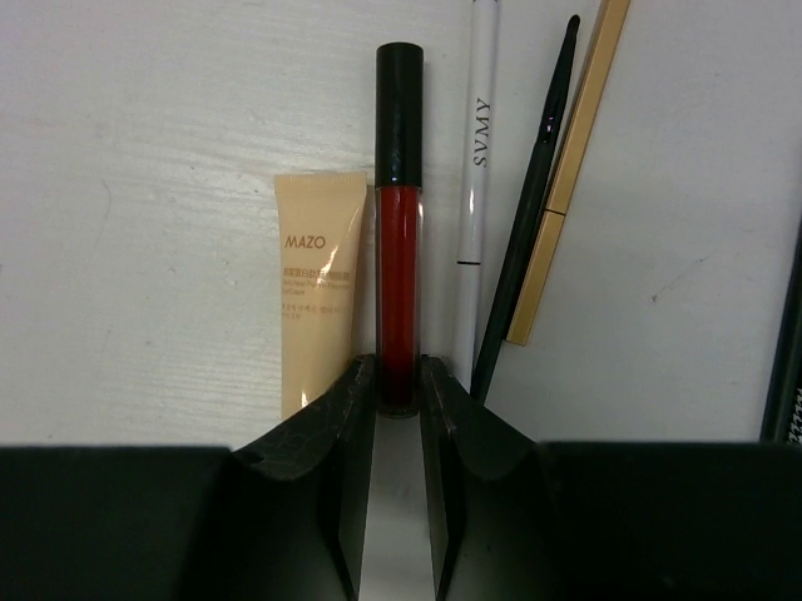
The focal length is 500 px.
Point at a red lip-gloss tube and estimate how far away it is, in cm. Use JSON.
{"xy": [399, 61], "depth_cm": 13.1}
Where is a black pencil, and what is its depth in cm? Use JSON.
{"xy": [533, 194], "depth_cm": 14.1}
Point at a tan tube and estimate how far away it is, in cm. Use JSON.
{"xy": [321, 205], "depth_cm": 13.8}
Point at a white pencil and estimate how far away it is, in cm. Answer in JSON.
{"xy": [464, 332], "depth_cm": 14.6}
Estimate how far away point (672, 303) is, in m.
0.146
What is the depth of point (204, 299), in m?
0.150
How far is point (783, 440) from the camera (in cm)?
14.6
